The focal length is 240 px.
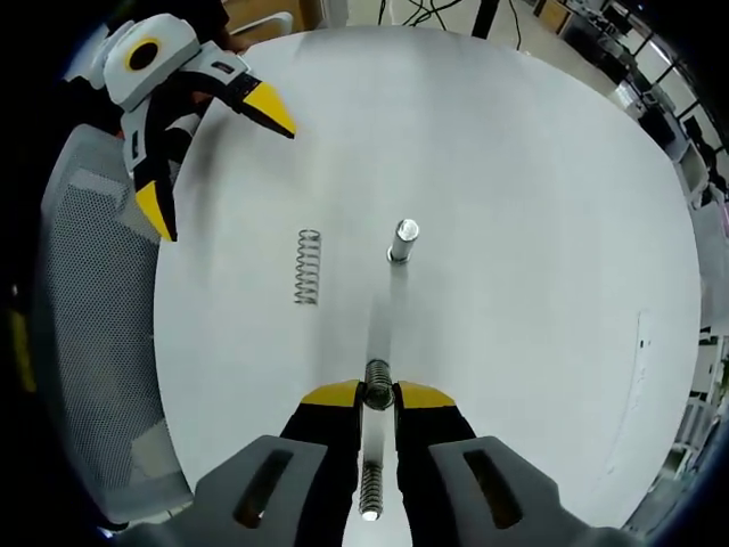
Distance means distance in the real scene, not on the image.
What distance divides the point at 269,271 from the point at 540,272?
22.1 centimetres

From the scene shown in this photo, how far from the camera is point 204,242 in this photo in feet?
0.584

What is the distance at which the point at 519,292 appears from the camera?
167 millimetres

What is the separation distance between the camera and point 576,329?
16.1 cm

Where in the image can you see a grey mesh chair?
[87, 342]

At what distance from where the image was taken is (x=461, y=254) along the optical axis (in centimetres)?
17.2

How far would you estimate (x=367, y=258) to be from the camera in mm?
173

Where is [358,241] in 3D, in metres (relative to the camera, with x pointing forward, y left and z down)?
(0.175, 0.011, -0.027)

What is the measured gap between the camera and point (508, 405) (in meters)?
0.155

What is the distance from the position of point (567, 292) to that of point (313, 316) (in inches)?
8.64

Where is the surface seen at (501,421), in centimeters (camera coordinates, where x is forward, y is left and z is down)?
(15.3, -10.7, 11.9)

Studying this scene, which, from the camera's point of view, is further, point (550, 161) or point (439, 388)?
point (550, 161)

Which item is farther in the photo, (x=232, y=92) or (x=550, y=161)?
(x=550, y=161)

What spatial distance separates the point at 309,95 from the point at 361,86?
5.7 cm

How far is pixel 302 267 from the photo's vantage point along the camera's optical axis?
17.3 centimetres

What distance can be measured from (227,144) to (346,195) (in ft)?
0.511

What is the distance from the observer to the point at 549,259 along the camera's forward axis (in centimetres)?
17.0

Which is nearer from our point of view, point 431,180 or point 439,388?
point 439,388
